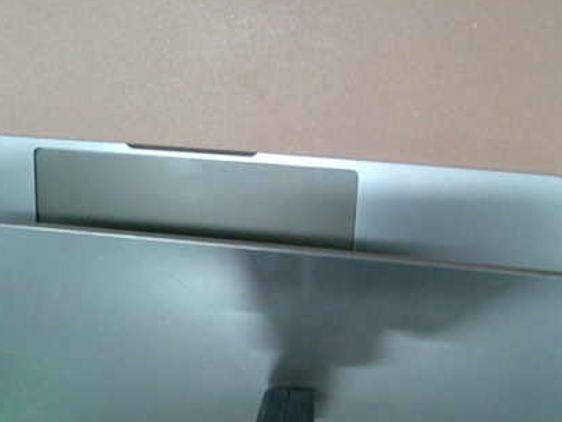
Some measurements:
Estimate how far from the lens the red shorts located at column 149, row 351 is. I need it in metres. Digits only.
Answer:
Not in view
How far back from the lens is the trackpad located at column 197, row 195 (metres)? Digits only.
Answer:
0.221
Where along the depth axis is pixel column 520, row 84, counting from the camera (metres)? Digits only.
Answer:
0.200
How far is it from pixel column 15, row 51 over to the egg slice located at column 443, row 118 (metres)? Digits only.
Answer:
Egg slice not found
